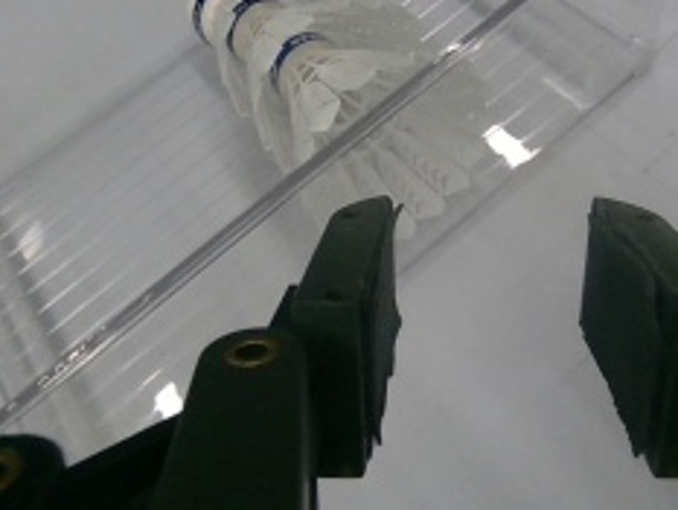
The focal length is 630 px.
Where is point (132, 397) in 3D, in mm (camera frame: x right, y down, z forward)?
(-65, 46, 219)

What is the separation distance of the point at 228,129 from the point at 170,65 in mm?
51

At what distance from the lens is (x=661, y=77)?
205 mm

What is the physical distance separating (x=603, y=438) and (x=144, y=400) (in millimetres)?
143

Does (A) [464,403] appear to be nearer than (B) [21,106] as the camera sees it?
Yes

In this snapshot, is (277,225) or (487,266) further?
(277,225)

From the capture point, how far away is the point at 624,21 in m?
0.22

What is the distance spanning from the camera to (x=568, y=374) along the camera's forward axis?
0.576 feet

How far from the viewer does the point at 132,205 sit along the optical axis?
9.98 inches

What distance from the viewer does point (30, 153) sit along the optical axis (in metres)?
0.29

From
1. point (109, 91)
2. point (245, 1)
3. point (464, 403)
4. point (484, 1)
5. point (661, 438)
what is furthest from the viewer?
point (109, 91)

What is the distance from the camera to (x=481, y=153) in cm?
21.4

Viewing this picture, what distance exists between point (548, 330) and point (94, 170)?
0.19 metres

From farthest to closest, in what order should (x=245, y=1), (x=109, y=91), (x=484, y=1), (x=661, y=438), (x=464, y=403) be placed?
(x=109, y=91), (x=484, y=1), (x=245, y=1), (x=464, y=403), (x=661, y=438)

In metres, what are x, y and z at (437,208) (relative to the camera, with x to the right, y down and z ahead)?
(0.034, -0.016, 0.211)

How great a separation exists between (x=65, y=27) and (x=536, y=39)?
0.22 m

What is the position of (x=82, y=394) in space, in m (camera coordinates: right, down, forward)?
(-0.082, 0.046, 0.225)

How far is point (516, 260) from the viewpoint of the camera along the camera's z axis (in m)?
0.20

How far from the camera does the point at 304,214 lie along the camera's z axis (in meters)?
0.23

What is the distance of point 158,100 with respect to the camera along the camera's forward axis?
275mm

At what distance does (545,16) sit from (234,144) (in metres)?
0.13

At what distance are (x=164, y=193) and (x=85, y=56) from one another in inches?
3.83
